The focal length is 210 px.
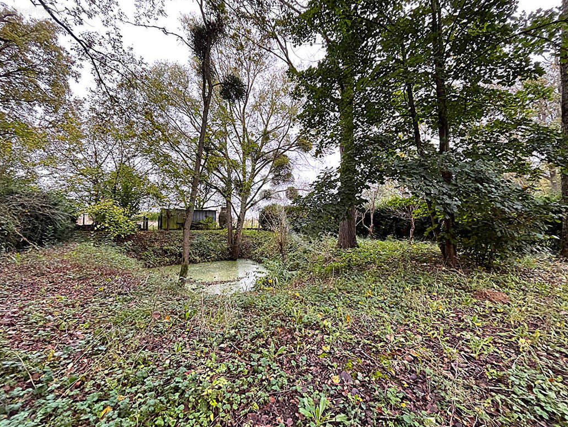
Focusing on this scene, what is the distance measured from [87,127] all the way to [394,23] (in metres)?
8.92

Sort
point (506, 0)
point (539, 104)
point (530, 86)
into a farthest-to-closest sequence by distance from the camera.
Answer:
point (539, 104)
point (530, 86)
point (506, 0)

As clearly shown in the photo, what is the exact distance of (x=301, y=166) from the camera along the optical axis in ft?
30.9

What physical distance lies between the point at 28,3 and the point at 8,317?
485 centimetres

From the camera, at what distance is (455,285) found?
274 cm

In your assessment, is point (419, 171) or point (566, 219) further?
point (566, 219)

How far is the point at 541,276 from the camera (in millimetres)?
2813

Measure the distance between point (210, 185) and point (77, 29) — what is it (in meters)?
3.15

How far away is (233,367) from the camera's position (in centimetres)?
161

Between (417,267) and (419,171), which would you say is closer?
(419,171)

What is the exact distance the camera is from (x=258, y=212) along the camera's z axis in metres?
11.7

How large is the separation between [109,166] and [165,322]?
8.32m

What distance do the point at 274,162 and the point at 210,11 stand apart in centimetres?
501

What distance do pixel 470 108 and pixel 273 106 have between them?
6588 mm

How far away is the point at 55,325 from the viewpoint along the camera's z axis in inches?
79.0

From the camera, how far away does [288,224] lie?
628 cm

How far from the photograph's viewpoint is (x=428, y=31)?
298cm

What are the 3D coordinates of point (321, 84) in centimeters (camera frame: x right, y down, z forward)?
(70, -242, 386)

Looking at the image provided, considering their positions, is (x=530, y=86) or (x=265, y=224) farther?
(x=265, y=224)

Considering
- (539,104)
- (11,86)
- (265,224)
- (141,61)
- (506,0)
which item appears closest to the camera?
(506,0)

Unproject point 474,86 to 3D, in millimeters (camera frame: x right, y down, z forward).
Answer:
(2701, -1788, 2897)

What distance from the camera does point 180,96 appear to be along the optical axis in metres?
6.68

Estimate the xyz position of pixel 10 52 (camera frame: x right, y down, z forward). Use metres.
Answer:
(-5.98, -3.52, 4.54)
